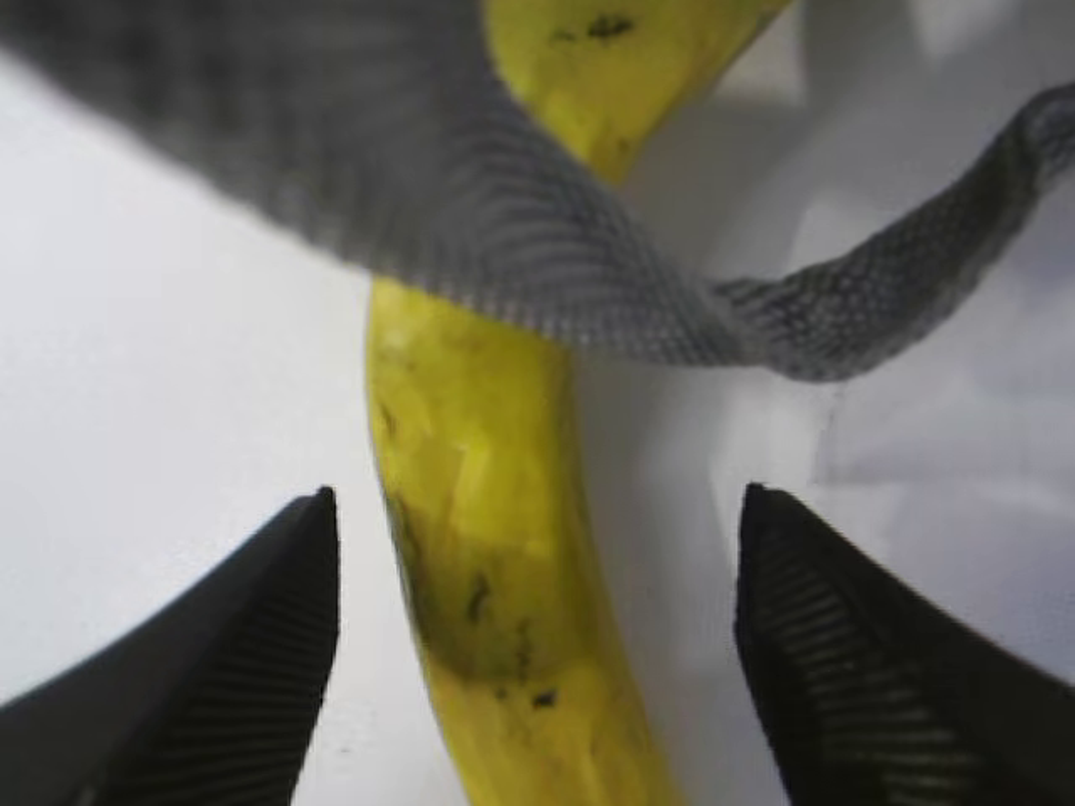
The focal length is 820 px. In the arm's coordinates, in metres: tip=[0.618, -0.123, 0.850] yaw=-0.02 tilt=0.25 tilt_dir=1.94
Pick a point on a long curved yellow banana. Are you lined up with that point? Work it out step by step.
Long curved yellow banana: pixel (489, 573)
Spot straight below the gripper: (533, 545)
Error right in the image ≈ -0.006 m
Error up in the image ≈ -0.003 m
Image right, in the arm's axes = (cos(yaw), sin(yaw)) = (cos(-0.02), sin(-0.02)) = (1.000, -0.020)
Image up, in the arm's axes = (-sin(yaw), cos(yaw)) = (0.020, 1.000)
Move = error right * image right + error up * image up = -0.006 * (1.000, -0.020) + (-0.003) * (0.020, 1.000) = (-0.006, -0.003) m
Goal = tip + move = (0.618, -0.123) + (-0.006, -0.003) = (0.612, -0.126) m
Distance to move = sqrt((-0.006)^2 + (-0.003)^2) = 0.007 m
Lined up (within 0.02 m)? 0.007 < 0.02, so yes
